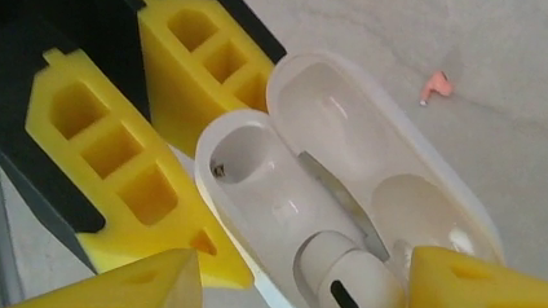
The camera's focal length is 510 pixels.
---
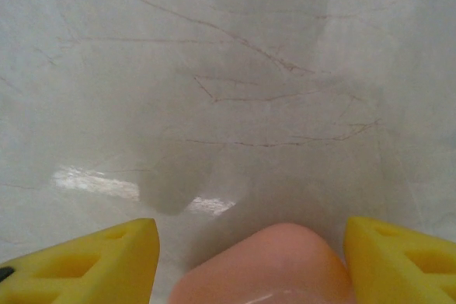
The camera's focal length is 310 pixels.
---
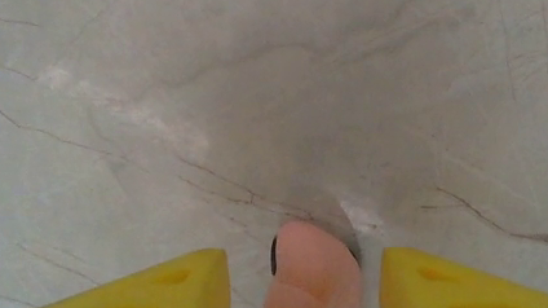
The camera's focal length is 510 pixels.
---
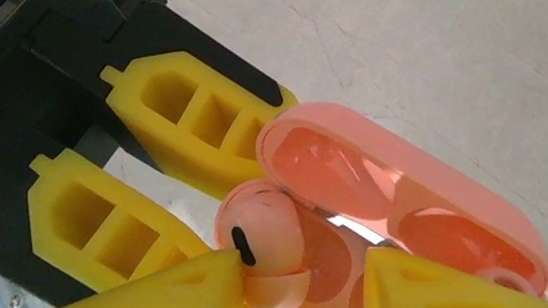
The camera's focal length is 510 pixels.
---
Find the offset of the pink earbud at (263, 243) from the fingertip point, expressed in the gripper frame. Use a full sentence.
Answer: The end effector reaches the pink earbud at (263, 243) with its fingertips after moving 0.7 cm left, 0.6 cm up and 0.1 cm forward.
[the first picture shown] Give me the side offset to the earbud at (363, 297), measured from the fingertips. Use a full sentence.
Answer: The side-to-side move that centers the gripper on the earbud at (363, 297) is 1.0 cm right.
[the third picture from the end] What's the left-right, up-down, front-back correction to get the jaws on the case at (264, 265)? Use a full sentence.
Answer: Seen from the gripper's frame, the fingertips reach the case at (264, 265) by moving 0.4 cm right, 0.1 cm down and 1.1 cm back.
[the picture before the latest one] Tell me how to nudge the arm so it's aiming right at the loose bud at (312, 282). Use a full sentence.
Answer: For a straight-on approach to the loose bud at (312, 282), shift the end effector 0.2 cm right and 0.6 cm down.
